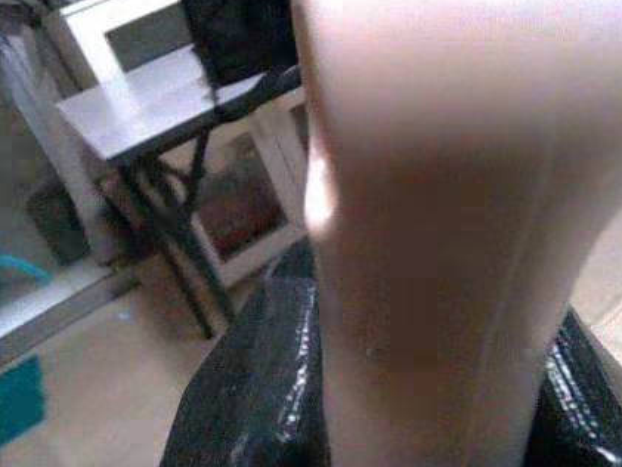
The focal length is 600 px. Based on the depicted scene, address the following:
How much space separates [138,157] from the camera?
78.4 cm

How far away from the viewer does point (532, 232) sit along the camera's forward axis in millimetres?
55

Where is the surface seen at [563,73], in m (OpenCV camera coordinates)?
(0.020, -0.013, 0.047)

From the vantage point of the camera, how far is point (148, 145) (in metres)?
0.781

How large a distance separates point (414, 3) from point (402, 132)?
0.034 ft

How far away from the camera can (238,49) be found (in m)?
0.835

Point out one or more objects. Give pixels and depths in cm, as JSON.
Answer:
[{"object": "pale pink rounded broom handle", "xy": [461, 147], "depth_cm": 4.9}]

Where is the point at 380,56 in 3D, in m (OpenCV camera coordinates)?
(0.006, -0.015, 0.049)

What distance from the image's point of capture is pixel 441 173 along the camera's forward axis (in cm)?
5.1

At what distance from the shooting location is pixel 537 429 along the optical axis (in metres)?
0.060

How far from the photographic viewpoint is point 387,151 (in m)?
0.051

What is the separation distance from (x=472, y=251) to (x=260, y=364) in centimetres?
2.4

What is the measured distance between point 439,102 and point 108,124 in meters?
0.941

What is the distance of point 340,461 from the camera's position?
6.2cm
